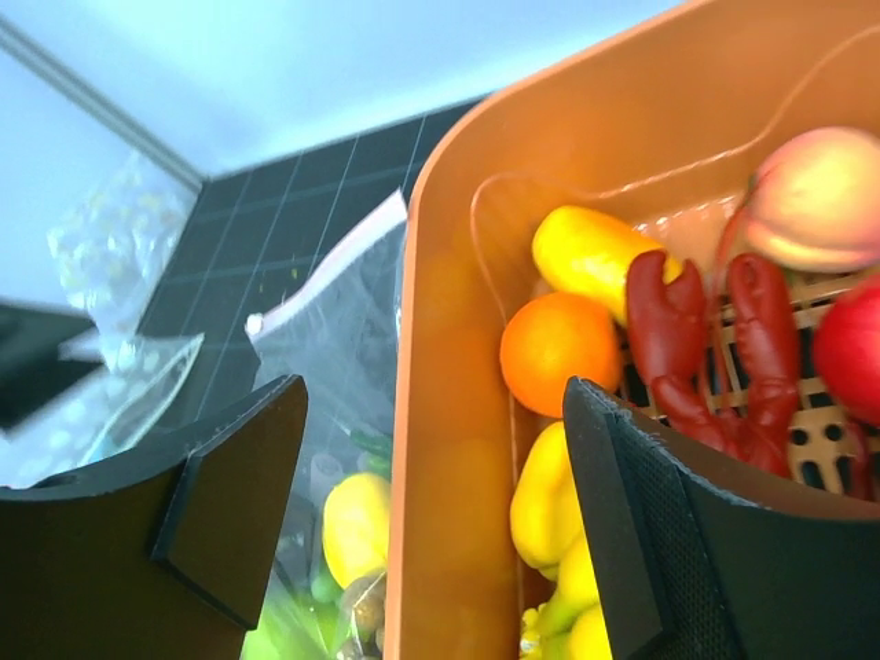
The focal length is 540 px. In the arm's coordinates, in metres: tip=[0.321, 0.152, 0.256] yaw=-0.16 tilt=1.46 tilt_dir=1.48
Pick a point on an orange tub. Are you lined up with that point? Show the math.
Orange tub: pixel (674, 109)
Where the gripper would land, going straight down: (599, 515)
Error right in the picture ≈ 0.088 m
Error up in the picture ≈ 0.208 m
Picture right, in the arm's axes = (cos(yaw), sin(yaw)) = (cos(-0.16), sin(-0.16)) = (0.987, -0.159)
Picture up, in the arm's axes = (-sin(yaw), cos(yaw)) = (0.159, 0.987)
Move = error right * picture right + error up * picture up = 0.088 * (0.987, -0.159) + 0.208 * (0.159, 0.987) = (0.120, 0.191) m
Goal = tip + move = (0.321, 0.152) + (0.120, 0.191) = (0.441, 0.343) m
Length of the move = sqrt(0.120^2 + 0.191^2) = 0.226 m
Lined up (within 0.02 m)? 0.226 >= 0.02, so no
